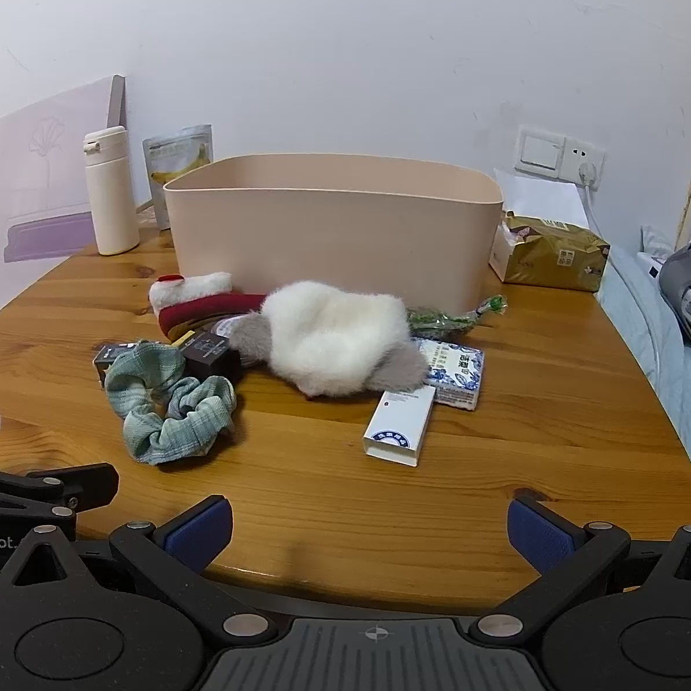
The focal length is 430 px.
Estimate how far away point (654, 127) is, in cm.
57.2
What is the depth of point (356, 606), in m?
0.186
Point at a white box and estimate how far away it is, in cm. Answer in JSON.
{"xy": [394, 435], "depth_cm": 24.6}
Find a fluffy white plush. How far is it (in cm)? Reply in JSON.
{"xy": [329, 336], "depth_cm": 27.3}
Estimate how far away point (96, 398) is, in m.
0.272
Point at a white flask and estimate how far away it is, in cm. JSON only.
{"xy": [108, 177], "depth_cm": 42.1}
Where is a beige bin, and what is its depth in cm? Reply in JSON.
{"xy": [368, 224], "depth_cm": 29.7}
